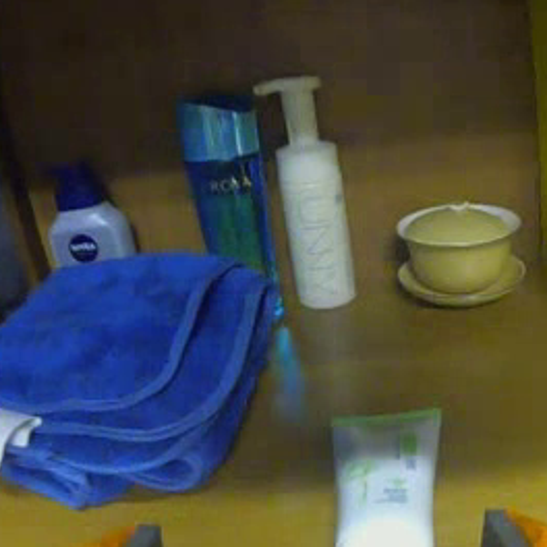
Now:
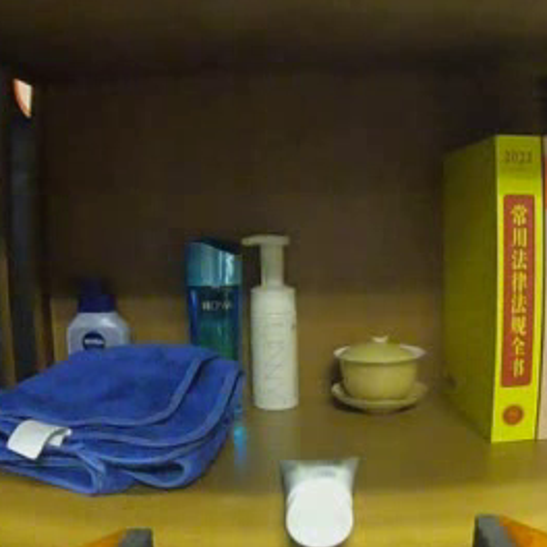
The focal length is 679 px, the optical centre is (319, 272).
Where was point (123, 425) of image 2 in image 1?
[103, 410]
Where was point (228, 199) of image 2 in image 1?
[235, 37]
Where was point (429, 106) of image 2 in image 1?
out of view
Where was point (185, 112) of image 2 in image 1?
out of view
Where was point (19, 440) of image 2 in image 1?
out of view
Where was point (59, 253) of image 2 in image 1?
[23, 139]
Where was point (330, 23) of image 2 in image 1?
out of view
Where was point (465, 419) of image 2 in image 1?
out of view
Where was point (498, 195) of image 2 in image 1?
out of view
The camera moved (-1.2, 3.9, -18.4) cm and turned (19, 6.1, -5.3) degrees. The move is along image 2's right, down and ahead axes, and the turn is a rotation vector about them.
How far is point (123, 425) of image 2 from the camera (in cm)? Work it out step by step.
In image 1: (103, 410)
Lens distortion: too large to triangulate
Depth by eye ≈ 44.1 cm
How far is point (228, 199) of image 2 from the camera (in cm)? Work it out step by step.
In image 1: (235, 37)
Lens distortion: too large to triangulate
Depth by eye ≈ 67.6 cm
